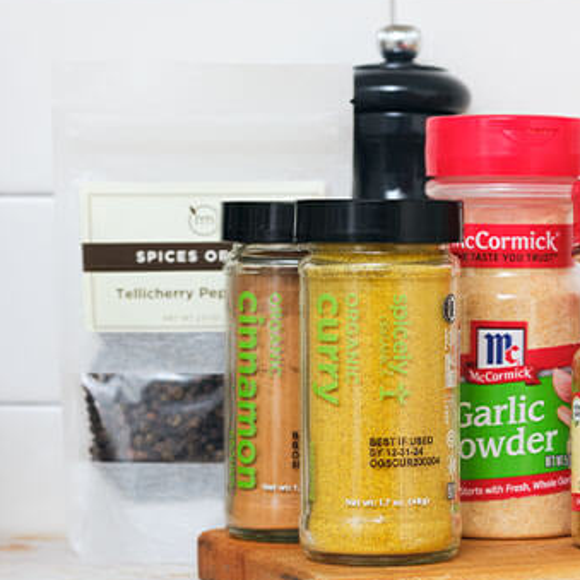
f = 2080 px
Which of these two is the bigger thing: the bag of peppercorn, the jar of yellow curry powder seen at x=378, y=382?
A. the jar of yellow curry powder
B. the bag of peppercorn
B
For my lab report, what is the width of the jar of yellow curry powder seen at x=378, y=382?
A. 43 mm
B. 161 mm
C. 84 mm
A
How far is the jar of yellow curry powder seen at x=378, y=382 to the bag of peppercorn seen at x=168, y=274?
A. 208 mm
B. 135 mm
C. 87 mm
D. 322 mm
B
